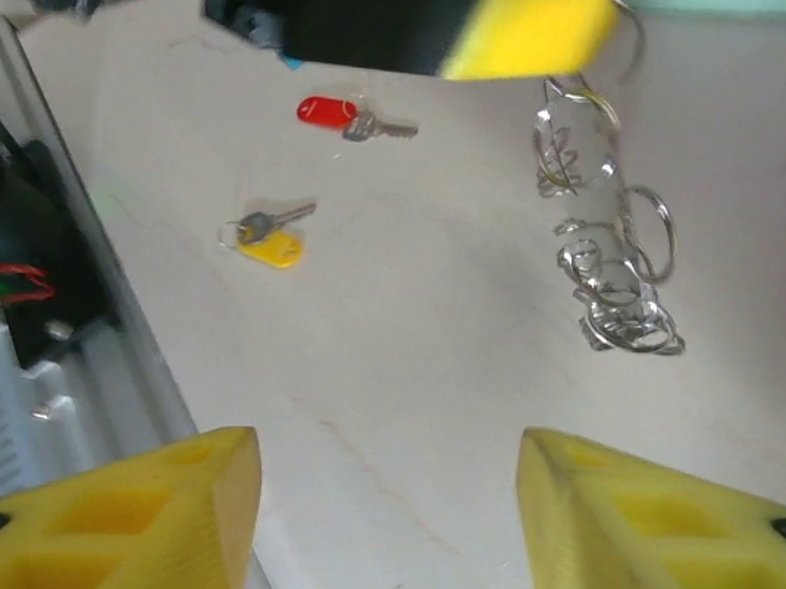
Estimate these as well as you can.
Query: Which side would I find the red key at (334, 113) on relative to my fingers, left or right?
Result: Left
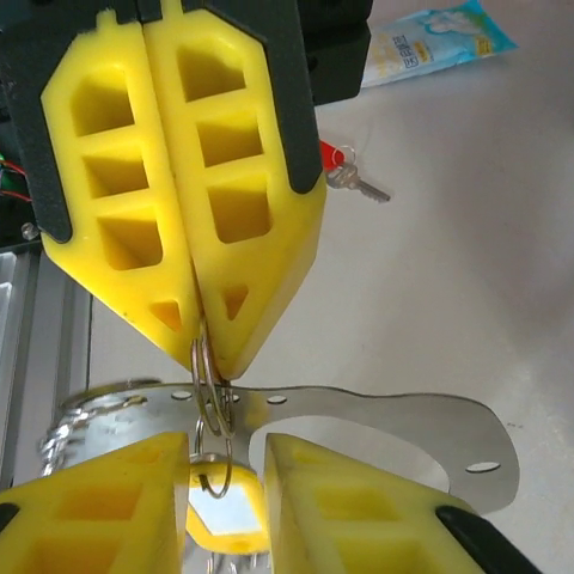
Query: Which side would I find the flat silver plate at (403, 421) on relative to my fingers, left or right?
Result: Right
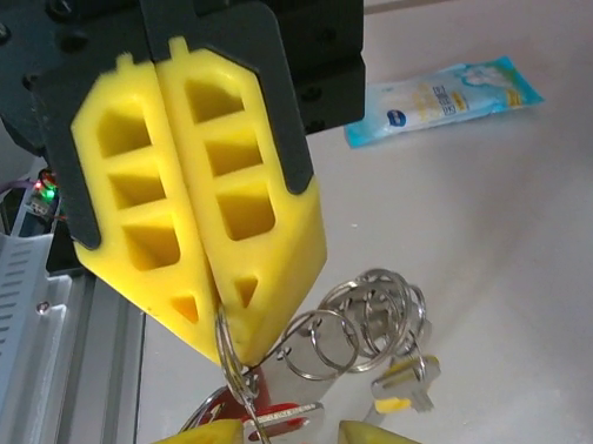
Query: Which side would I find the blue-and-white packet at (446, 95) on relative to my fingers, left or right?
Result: Right
